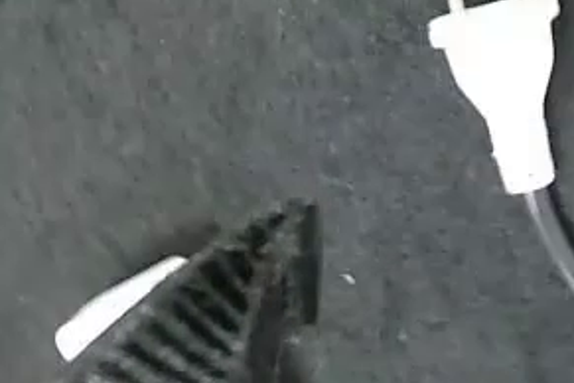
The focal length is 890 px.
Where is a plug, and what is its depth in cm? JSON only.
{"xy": [496, 44], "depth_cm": 17.1}
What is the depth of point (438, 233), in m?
0.19
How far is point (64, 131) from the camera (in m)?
0.21
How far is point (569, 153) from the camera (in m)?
0.18
